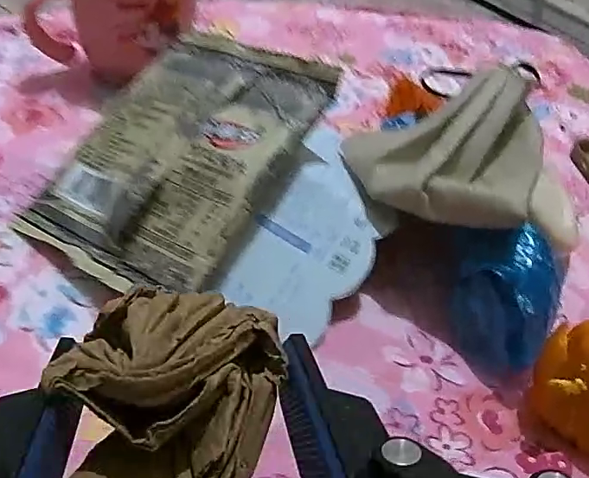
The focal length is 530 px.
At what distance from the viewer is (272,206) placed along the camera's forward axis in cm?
19.9

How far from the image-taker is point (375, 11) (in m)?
0.426

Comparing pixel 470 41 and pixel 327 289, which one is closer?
pixel 327 289

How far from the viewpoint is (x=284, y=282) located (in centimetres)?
19.0

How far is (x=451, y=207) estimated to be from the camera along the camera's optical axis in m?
0.185

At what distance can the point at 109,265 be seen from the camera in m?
0.184

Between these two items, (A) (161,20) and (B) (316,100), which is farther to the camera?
(A) (161,20)

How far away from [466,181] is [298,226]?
6.4 centimetres

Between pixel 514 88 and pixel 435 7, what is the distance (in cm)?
197.0

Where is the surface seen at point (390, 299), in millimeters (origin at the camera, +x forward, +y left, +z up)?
(209, -38, -24)

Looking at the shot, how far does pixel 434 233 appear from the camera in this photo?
241mm

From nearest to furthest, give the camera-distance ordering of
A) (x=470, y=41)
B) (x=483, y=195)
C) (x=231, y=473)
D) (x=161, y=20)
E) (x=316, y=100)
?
(x=231, y=473) → (x=483, y=195) → (x=316, y=100) → (x=161, y=20) → (x=470, y=41)

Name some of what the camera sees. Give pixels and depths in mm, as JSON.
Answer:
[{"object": "beige mask", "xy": [457, 163], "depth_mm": 193}, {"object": "snack packet", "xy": [188, 172], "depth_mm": 191}, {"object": "crumpled brown wad", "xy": [171, 388], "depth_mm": 95}, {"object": "pale blue card", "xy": [310, 250], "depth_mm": 195}, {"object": "pink mug", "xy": [132, 16], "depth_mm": 258}, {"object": "blue plastic bag", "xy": [508, 293], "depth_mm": 179}]

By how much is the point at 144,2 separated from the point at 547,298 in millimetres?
236

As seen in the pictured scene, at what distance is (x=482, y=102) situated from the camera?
20.1cm

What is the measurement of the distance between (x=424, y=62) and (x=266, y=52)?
0.641ft

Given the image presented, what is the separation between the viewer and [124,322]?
10.6 cm

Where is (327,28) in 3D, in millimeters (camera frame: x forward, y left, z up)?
(386, -30, 158)
